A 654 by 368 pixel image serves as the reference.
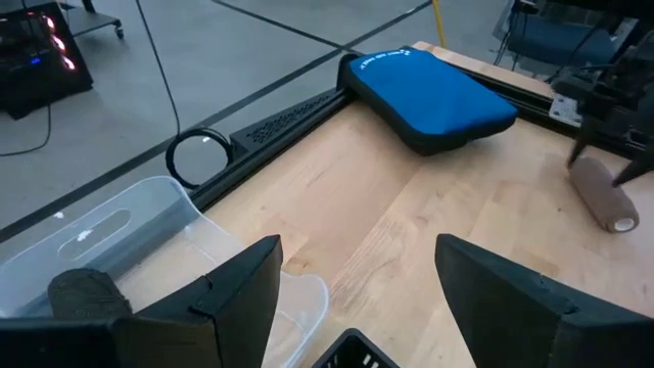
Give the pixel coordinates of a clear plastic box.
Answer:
(103, 235)

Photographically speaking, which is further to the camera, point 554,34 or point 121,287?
point 554,34

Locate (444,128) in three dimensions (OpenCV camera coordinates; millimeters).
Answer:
(144, -74, 417)

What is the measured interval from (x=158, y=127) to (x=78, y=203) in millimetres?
607

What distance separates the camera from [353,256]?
13.34 inches

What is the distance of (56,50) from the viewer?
1.905 m

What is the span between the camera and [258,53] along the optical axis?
8.409ft

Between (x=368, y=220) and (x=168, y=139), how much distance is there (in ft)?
5.713

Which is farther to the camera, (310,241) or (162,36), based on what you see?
(162,36)

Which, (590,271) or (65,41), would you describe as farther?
(65,41)

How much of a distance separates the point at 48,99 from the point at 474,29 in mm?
3469

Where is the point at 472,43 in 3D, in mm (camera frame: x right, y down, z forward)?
(1282, -1291, 2948)

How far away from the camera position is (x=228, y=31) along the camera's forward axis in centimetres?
282.5

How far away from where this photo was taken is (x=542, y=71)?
5.081 ft

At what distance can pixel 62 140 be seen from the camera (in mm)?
1745

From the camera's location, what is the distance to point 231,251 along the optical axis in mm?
325

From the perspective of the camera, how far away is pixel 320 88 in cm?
227.0

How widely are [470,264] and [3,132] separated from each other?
245.9 centimetres
